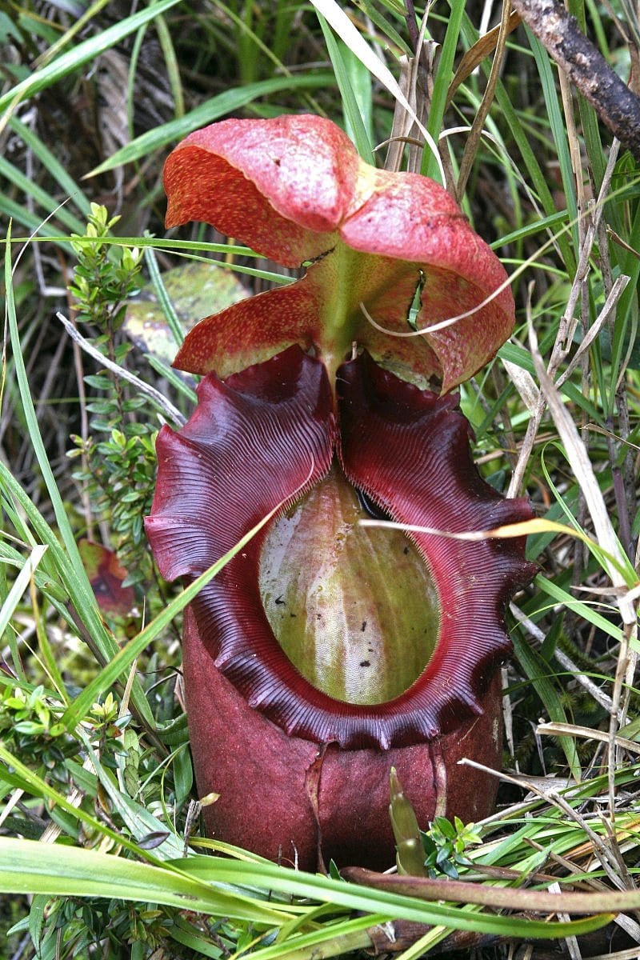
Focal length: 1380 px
1. Tell which is farther away: point (628, 120) or the curved dry stalk at (123, 373). Reply in plain English.
the curved dry stalk at (123, 373)
2. How much distance separates the camera from the pitcher mouth at (291, 464)? Reply in plain English.
600 millimeters.
3. Can you tell how far point (249, 241) is from the camera? Reply in plain English.
Point (249, 241) sits about 620 millimeters away.
4. Where along the depth axis is point (214, 169), counting from the camera? Reply in plain English.
Depth: 574 millimeters.
5. Report the depth value at point (450, 706). Reply in plain English.
Maybe 539 millimeters.
6. Give me the direct distance from the curved dry stalk at (123, 373) to point (628, 120). Reply in plain English.
Straight line: 260 millimeters.
7. how far is it point (450, 706) to the pitcher mouth at (291, 464)
Reply in plain English.
130 millimeters
